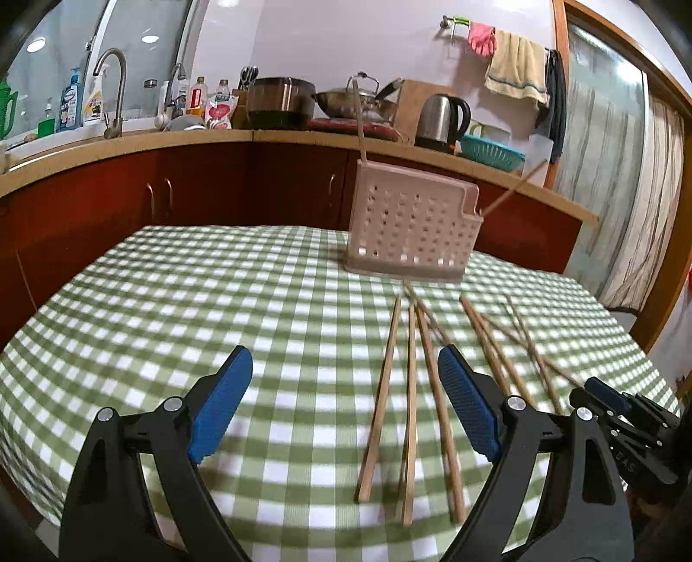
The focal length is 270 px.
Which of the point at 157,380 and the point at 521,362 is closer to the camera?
the point at 157,380

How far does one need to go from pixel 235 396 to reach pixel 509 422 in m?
0.101

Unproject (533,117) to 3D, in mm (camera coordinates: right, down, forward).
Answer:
(871, -752, 834)

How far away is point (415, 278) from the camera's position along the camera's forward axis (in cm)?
36.7

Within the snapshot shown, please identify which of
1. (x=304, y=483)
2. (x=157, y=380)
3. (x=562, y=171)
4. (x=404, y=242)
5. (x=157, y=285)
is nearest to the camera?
(x=304, y=483)

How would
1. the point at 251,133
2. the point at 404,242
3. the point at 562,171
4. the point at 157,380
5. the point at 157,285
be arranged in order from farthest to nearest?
the point at 562,171
the point at 251,133
the point at 404,242
the point at 157,285
the point at 157,380

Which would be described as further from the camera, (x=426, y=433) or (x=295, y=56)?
(x=295, y=56)

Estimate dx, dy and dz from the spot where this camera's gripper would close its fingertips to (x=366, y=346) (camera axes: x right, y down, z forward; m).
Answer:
(0.019, 0.027, 0.111)

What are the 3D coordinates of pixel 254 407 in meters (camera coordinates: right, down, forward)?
(-0.065, 0.090, 0.164)

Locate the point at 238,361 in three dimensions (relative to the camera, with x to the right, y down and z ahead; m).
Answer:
(-0.045, 0.034, 0.102)

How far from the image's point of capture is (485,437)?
6.5cm

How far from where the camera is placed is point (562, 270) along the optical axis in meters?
0.619

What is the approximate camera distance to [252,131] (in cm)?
76.4

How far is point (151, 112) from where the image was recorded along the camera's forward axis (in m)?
0.810

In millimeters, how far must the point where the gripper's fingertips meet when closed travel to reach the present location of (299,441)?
79

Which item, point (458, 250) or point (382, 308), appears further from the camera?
point (458, 250)

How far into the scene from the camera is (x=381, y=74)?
3.297 feet

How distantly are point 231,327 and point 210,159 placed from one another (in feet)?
2.113

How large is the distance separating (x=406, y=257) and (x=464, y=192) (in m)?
0.117

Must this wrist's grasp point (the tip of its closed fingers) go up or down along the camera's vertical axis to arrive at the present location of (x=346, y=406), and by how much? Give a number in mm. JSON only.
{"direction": "down", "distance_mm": 58}

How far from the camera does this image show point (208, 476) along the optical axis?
0.111 meters

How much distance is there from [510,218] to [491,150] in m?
0.345

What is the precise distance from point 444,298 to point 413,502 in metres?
0.265

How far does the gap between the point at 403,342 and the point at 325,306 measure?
9.2 centimetres

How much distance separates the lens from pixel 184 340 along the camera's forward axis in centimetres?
20.5

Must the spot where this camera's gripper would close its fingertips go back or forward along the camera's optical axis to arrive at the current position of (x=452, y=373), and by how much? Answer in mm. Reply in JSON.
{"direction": "back", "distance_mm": 30}

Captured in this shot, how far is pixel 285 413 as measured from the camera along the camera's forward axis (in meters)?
0.166
